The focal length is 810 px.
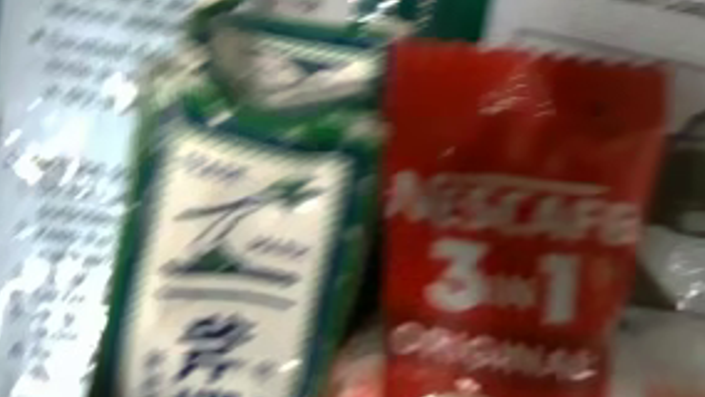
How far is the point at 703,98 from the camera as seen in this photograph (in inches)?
4.48

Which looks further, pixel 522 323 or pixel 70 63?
pixel 70 63

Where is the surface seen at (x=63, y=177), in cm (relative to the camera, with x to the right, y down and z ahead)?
(-4.3, -0.3, 13.1)

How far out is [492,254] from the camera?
10.1cm

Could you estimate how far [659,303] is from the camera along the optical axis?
118mm

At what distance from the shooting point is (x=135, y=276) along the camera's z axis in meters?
0.10

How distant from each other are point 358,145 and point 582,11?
0.140ft

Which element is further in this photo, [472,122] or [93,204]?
[93,204]

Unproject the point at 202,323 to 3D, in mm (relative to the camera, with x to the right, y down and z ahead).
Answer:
(-18, 15, 102)

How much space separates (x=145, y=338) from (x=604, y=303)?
5.7 cm

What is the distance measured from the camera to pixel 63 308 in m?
0.14

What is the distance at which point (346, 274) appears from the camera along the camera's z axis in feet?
0.33

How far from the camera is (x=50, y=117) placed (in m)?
0.13

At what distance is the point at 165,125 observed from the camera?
9.8 cm

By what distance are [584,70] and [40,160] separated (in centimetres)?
8.4

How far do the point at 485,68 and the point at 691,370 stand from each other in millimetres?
55

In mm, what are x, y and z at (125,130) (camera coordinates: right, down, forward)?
(-33, -10, 127)

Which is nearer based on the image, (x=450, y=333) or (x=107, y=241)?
(x=450, y=333)

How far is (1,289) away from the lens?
0.453 ft

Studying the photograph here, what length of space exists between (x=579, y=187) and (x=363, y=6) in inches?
1.68
